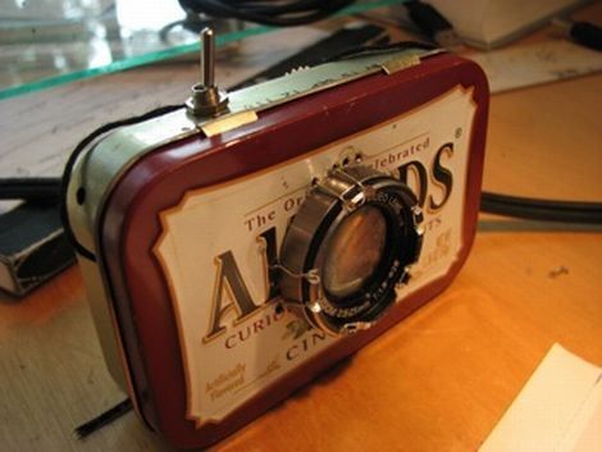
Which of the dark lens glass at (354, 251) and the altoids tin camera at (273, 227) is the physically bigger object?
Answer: The altoids tin camera.
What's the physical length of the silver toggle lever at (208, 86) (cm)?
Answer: Roughly 1.8 centimeters.
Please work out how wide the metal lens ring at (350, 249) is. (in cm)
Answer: Roughly 3.8 centimeters.
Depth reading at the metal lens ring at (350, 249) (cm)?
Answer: Roughly 23.8 centimeters.
